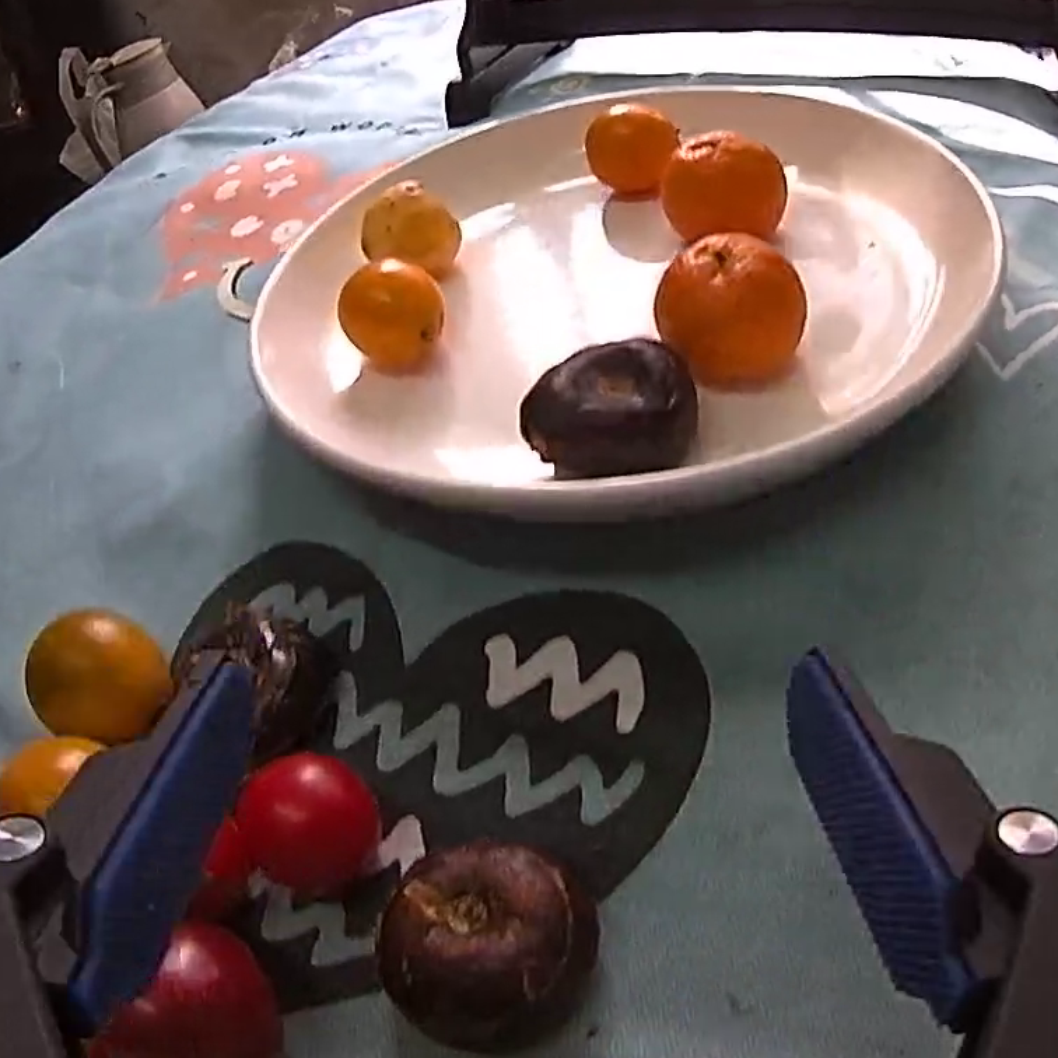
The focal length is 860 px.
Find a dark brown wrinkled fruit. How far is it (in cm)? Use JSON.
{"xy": [486, 948], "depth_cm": 13.3}
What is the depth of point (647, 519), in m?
0.225
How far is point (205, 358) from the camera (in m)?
0.333
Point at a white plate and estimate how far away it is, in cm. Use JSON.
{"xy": [890, 234], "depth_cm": 28.6}
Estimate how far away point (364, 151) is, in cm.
45.7
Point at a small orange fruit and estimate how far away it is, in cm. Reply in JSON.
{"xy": [728, 304], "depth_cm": 23.1}
